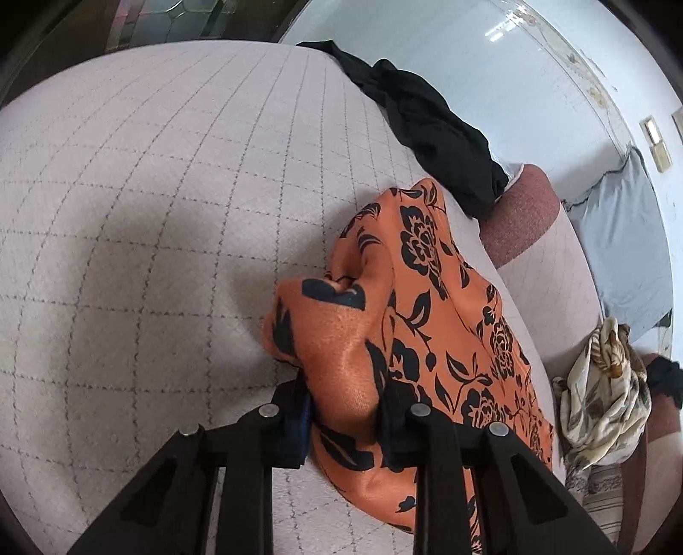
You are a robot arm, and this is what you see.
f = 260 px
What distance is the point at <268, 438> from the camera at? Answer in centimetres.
Around 7.0 cm.

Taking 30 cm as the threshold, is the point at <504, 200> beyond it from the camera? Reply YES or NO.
YES

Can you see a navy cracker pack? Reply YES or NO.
NO

